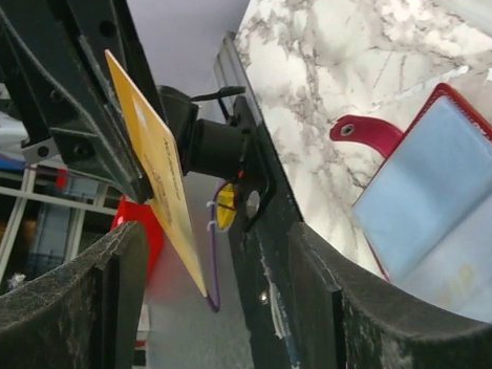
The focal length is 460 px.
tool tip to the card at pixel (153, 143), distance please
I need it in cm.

3.5 cm

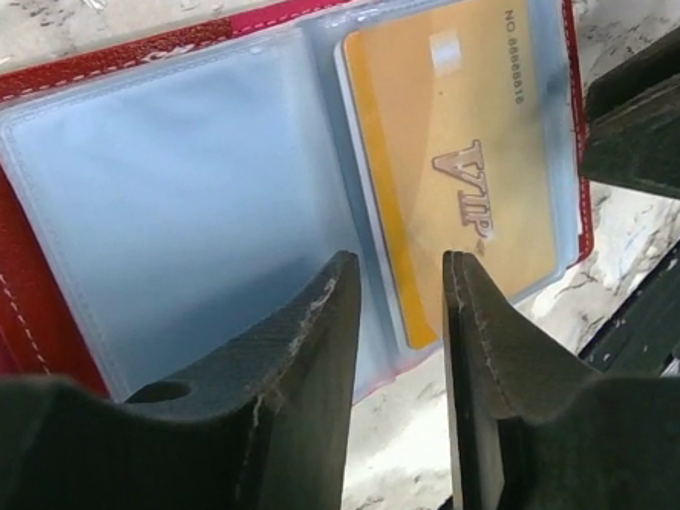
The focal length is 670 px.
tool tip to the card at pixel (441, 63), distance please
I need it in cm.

5.3 cm

